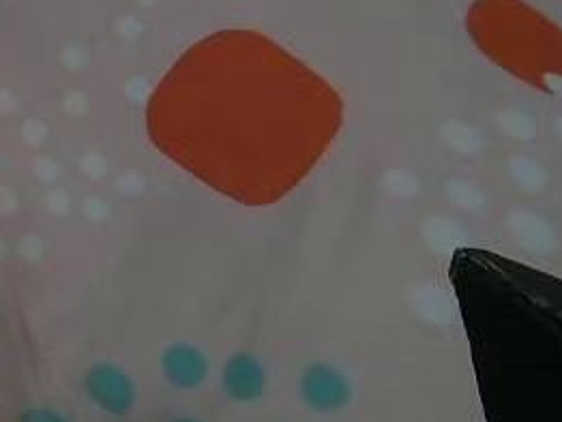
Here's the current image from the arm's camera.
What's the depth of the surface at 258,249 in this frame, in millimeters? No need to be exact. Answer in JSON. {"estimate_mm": 286}
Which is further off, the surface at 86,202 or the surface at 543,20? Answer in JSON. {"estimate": "surface at 543,20"}
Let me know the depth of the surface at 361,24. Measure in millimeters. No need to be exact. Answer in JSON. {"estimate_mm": 330}
